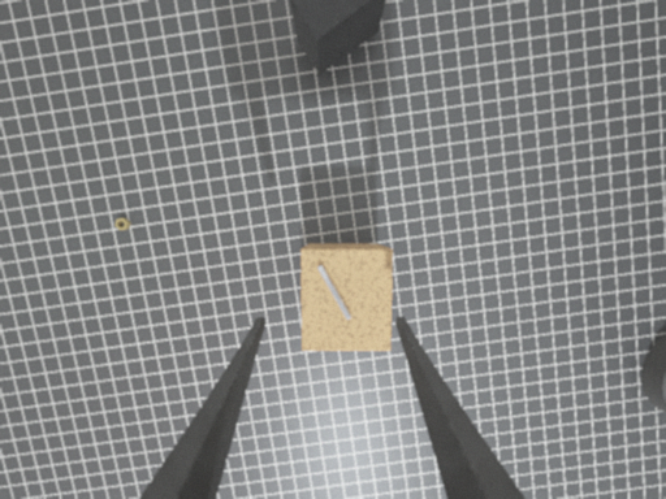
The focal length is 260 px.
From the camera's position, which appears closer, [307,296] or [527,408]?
[307,296]

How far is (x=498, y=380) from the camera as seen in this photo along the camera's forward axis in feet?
0.83

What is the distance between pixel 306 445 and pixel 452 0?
16.99 inches

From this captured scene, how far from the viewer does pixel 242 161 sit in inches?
9.34

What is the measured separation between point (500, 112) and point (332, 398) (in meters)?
0.31

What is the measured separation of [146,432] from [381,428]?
0.765 feet

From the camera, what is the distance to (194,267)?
245 mm

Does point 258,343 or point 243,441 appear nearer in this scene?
point 258,343

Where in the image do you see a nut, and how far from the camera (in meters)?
(120, 224), 0.240 meters

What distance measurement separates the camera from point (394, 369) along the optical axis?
0.25m

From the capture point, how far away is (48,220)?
0.792ft

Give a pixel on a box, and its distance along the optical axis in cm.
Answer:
[357, 291], 18.4 cm

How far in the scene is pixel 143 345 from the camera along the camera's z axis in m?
0.25

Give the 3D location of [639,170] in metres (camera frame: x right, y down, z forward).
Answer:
(0.279, -0.072, 0.238)

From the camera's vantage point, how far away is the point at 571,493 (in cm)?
26.4

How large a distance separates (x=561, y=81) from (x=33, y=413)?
0.59 m

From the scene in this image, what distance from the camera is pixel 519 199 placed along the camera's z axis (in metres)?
0.24

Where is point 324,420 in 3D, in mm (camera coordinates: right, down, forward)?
(-8, 169, 258)

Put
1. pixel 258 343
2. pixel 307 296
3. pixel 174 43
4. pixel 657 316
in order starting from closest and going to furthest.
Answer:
pixel 258 343 < pixel 307 296 < pixel 174 43 < pixel 657 316
